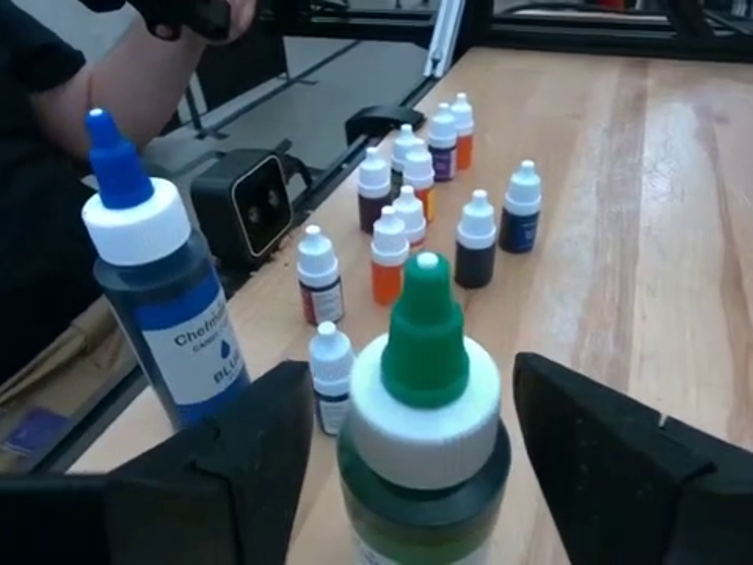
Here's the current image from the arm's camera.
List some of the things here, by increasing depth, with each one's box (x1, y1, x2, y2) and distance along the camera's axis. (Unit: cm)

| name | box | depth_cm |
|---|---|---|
| green dropper bottle | [337, 253, 511, 565] | 8.3 |
| blue dropper bottle | [82, 108, 249, 428] | 14.7 |
| small white-capped bottle | [296, 224, 344, 325] | 21.6 |
| small orange bottle | [372, 206, 409, 306] | 22.6 |
| small white-capped bottle | [455, 190, 497, 289] | 23.3 |
| small white-capped bottle | [392, 185, 427, 251] | 23.6 |
| small white-capped bottle | [499, 160, 541, 254] | 25.6 |
| small white-capped bottle | [358, 148, 392, 234] | 27.3 |
| small orange bottle | [403, 140, 436, 224] | 27.9 |
| small white-capped bottle | [391, 124, 422, 199] | 28.9 |
| small white-capped bottle | [428, 104, 458, 182] | 31.9 |
| small orange bottle | [450, 93, 474, 171] | 32.4 |

